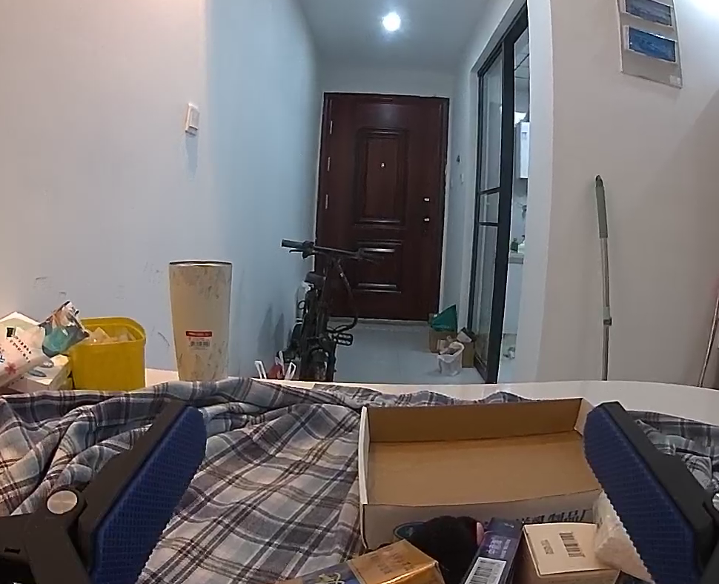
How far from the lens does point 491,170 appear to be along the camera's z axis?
2785 millimetres

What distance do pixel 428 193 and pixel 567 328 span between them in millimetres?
2842

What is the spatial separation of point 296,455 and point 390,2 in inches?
120.31

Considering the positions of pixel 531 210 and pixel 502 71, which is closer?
pixel 531 210

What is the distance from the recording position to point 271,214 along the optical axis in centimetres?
260.5

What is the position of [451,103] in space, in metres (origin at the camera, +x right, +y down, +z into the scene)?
(0.853, -1.794, 4.012)

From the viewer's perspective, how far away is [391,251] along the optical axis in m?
4.32

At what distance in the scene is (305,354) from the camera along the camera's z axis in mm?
2066

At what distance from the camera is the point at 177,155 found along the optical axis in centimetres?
127.9

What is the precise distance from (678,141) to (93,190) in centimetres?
203.7

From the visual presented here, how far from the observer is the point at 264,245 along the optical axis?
248.0 cm

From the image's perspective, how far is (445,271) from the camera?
4174 millimetres

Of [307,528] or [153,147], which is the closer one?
[307,528]

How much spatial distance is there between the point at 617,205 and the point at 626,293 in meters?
0.35

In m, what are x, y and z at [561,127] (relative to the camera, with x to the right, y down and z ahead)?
(0.749, -0.616, 1.504)

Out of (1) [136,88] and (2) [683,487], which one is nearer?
(2) [683,487]

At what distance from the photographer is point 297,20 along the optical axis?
2644 millimetres

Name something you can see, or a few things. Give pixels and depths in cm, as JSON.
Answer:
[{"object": "open brown cardboard box", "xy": [475, 458], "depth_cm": 40.6}, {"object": "blue plaid cloth", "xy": [264, 484], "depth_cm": 35.9}]
